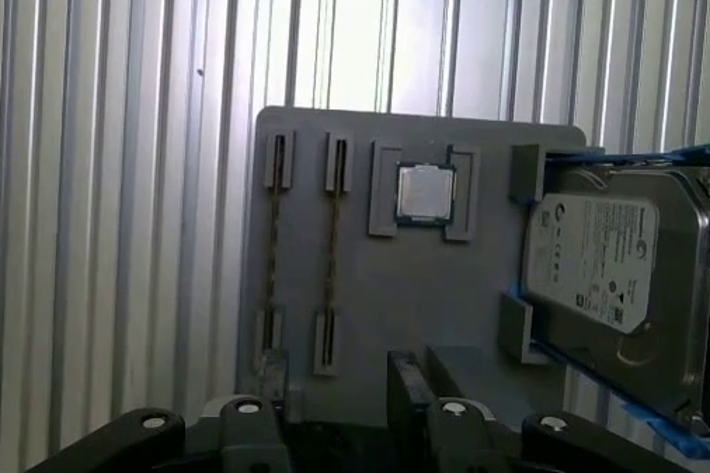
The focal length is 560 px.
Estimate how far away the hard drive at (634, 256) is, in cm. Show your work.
Physical size ≈ 10.1 cm
Endpoints: (634, 166), (634, 402)
Size in pixels = 402 − 166 = 236 px
Distance from the camera = focal length × physical size / size in pixels = 560 × 10.1 / 236 = 24.0 cm
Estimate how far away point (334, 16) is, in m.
0.343
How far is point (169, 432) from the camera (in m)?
0.104
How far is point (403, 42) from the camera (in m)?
0.344
